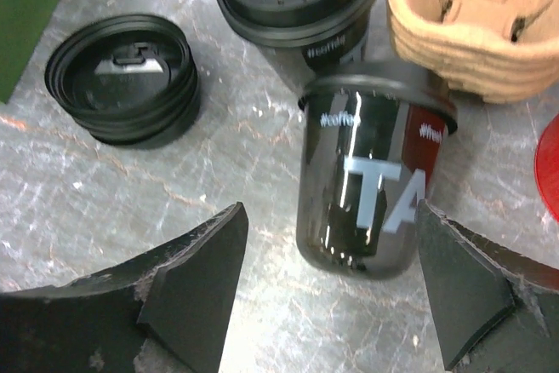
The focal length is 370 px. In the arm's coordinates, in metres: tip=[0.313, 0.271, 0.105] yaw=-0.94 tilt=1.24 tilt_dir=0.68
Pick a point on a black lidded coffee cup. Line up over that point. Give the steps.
Black lidded coffee cup: pixel (362, 190)
Spot straight below the gripper: (338, 225)
Gap right in the picture ≈ 0.012 m
Gap up in the picture ≈ 0.015 m
Picture right, in the arm's axes = (cos(yaw), sin(yaw)) = (cos(-0.94), sin(-0.94)) = (0.590, -0.808)
Picture up, in the arm's axes = (-sin(yaw), cos(yaw)) = (0.808, 0.590)
Move = gap right · picture right + gap up · picture up = 0.012 · (0.590, -0.808) + 0.015 · (0.808, 0.590) = (0.019, -0.001) m
Goal = tip + move = (0.313, 0.271) + (0.019, -0.001) = (0.332, 0.270) m
Length of the move = √(0.019² + (-0.001)²) = 0.019 m
Already lined up (within 0.02 m)? 0.019 < 0.02, so yes
